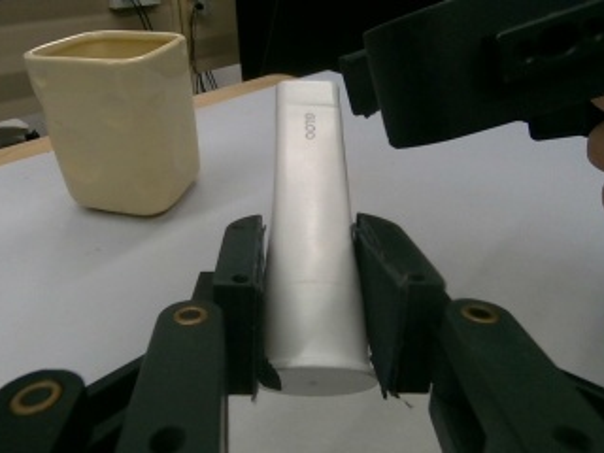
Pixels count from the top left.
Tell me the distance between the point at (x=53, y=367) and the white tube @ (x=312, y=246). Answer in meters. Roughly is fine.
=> approx 0.17 meters
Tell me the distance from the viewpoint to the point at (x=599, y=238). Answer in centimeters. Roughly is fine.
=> Its depth is about 29 centimeters.
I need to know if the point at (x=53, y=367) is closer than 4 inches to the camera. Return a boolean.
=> false
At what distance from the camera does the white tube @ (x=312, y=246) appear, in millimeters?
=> Looks like 83 millimeters.
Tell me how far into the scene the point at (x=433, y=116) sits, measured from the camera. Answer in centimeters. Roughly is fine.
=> Roughly 8 centimeters.
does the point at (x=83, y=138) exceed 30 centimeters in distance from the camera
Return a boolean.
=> false
